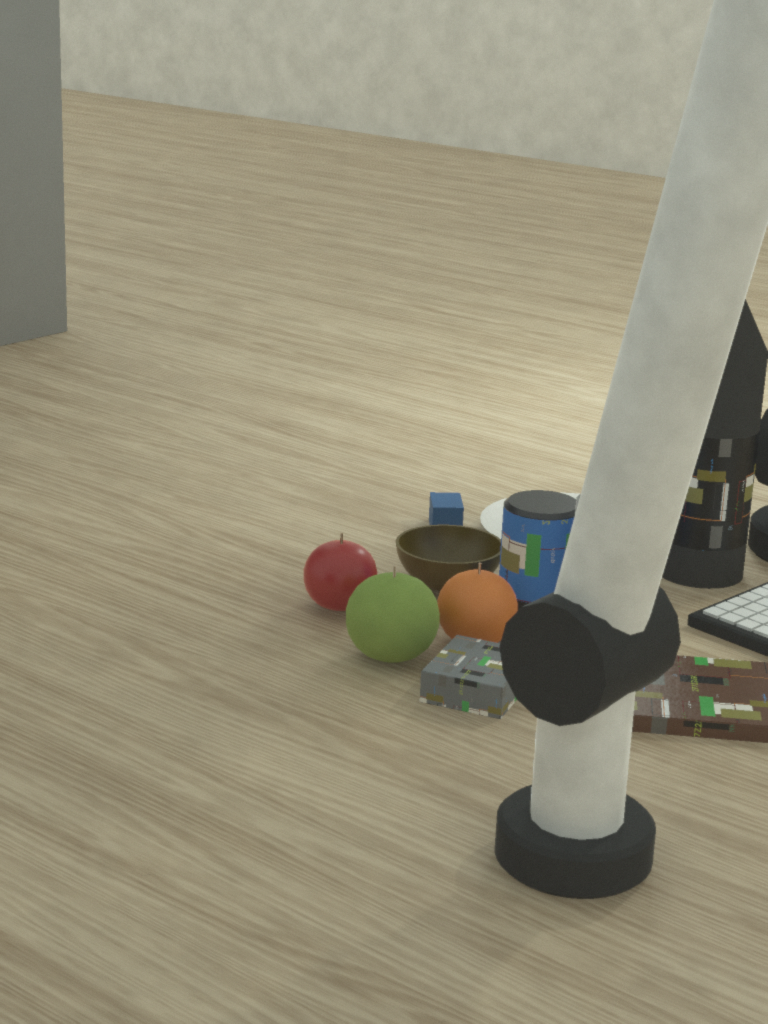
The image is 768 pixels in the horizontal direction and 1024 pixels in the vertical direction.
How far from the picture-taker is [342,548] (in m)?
1.645

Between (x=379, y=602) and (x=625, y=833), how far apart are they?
1.221 feet

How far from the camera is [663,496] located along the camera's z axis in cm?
111.8

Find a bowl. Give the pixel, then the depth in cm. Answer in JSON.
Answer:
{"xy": [446, 550], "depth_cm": 177.7}

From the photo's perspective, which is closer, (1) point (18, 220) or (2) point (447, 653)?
(2) point (447, 653)

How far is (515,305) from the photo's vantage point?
2.888 m

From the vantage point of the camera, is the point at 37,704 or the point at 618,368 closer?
the point at 618,368

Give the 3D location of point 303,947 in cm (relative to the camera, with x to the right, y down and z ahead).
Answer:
(-5.2, 28.1, 114.4)

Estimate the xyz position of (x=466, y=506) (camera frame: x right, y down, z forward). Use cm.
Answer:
(9.1, -0.6, 195.7)

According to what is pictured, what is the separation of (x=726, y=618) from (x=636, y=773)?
302 mm

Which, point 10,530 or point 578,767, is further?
point 10,530

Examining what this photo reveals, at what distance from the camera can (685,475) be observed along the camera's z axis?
3.677ft

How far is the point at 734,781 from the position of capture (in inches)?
54.26

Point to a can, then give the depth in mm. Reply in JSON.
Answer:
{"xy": [534, 541], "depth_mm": 1623}

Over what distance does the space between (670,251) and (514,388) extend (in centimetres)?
136.5

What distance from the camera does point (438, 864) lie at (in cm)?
124.6

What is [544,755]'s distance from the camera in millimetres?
1213

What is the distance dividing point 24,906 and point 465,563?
0.631 metres

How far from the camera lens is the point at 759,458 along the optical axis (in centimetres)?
182.3
